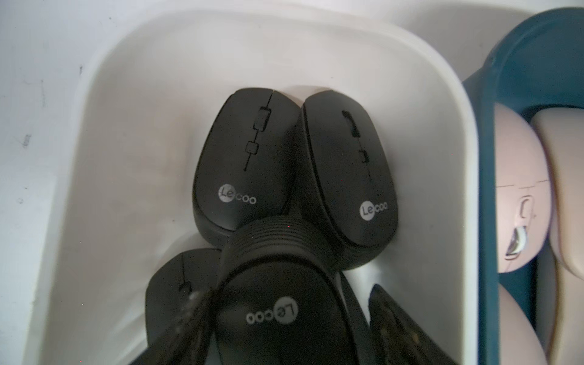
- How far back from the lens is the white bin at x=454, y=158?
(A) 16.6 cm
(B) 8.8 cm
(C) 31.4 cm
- B
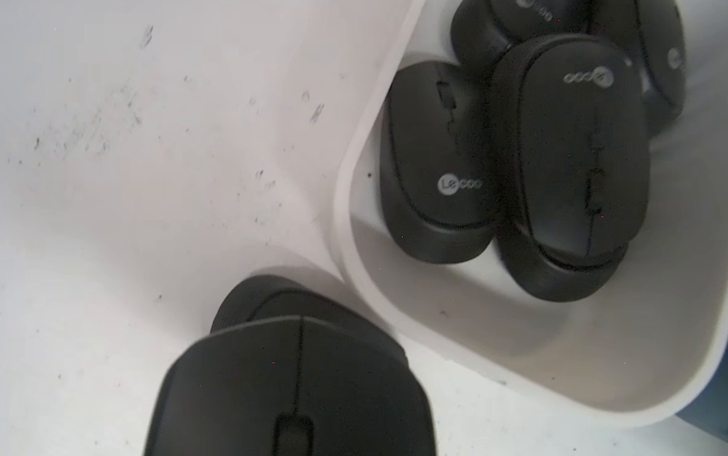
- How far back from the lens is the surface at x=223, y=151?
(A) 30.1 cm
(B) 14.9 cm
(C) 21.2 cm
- C
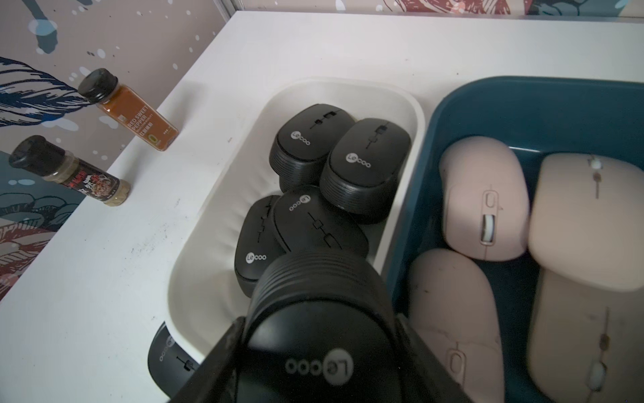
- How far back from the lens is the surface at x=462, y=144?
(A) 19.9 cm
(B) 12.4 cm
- A
